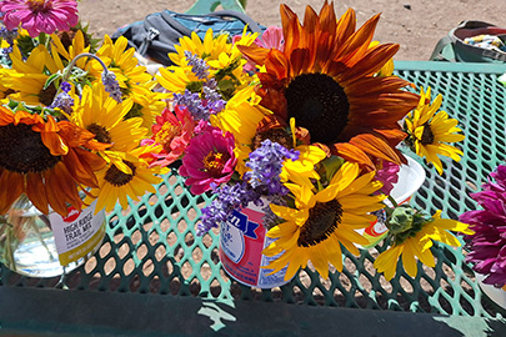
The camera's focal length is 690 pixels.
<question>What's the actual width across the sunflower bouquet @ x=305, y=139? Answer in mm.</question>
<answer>294 millimetres</answer>
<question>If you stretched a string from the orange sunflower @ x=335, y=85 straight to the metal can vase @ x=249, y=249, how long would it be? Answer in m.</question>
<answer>0.205 metres</answer>
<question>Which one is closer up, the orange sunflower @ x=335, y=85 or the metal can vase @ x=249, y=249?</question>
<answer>The orange sunflower</answer>
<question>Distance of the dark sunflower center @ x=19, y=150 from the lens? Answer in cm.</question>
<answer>56.3 centimetres</answer>
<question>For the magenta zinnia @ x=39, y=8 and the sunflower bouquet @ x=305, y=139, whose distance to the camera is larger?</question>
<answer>The magenta zinnia</answer>
